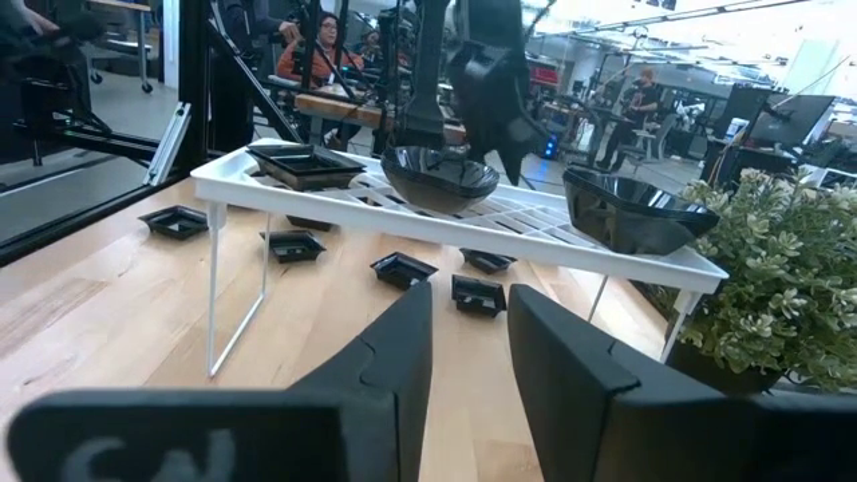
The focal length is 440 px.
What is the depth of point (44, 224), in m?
0.436
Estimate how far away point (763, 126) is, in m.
3.518
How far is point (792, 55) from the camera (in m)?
3.530
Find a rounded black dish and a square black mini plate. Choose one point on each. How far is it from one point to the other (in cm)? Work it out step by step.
Rounded black dish: at (442, 181), depth: about 26.3 cm
Square black mini plate: at (399, 269), depth: about 49.1 cm
Difference in the image plane: about 7.9 cm
Depth difference = 49.1 - 26.3 = 22.8 cm
Total distance = sqrt(difference in the image plane^2 + depth difference^2) = sqrt(7.9^2 + 22.8^2) = 24.1 cm
